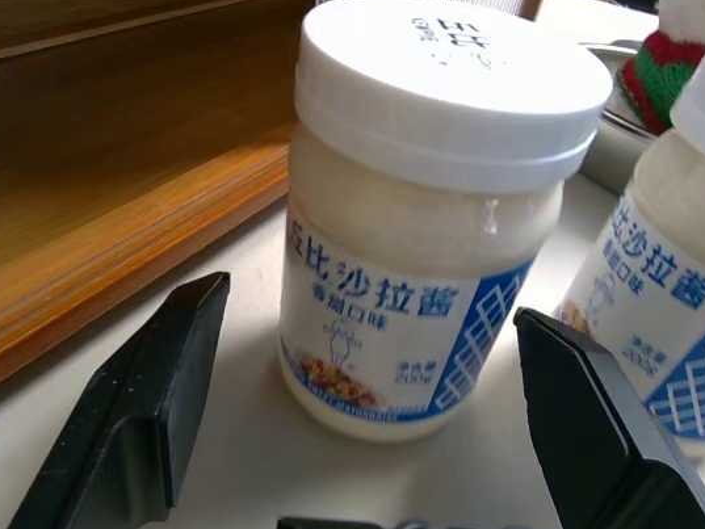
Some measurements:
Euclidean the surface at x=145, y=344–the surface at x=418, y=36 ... 73 millimeters.
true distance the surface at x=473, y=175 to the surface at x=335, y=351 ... 52 millimeters.
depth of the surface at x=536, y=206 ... 97 millimeters.
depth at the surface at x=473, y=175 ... 86 millimeters.
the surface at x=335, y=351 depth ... 116 millimeters.
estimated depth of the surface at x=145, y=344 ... 79 millimeters.
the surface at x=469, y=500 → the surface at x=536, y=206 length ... 73 millimeters.
